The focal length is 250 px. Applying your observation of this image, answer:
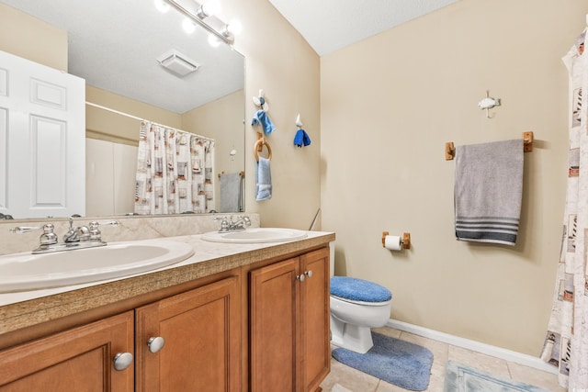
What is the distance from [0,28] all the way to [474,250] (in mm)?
2496

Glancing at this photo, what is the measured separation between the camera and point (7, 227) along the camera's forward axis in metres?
0.77

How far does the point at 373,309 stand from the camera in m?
1.54

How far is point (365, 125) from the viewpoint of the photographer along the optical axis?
2.14m

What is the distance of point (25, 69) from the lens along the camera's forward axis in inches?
31.8

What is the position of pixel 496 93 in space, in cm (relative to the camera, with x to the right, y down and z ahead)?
(133, -67, 163)

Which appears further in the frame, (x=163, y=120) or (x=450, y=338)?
(x=450, y=338)

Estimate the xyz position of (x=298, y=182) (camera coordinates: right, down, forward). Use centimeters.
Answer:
(3, -12, 208)

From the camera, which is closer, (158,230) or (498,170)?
(158,230)

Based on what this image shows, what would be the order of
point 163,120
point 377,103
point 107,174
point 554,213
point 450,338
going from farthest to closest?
point 377,103 > point 450,338 > point 554,213 > point 163,120 > point 107,174

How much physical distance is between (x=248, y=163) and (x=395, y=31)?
5.33 feet

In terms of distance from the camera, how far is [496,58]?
1.63 m

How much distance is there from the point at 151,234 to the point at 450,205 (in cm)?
187

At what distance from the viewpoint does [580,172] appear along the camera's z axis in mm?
1242

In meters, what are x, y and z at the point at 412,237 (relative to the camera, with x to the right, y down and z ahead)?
(0.91, 0.32, 1.91)

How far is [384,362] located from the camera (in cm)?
156

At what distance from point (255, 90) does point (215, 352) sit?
1509 mm

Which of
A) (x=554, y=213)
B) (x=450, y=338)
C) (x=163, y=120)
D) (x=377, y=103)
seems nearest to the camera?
(x=163, y=120)

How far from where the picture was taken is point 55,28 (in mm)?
891

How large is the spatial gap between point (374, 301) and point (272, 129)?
129cm

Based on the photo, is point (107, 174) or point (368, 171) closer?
point (107, 174)

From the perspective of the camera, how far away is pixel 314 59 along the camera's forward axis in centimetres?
234

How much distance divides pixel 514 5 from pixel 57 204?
8.71ft
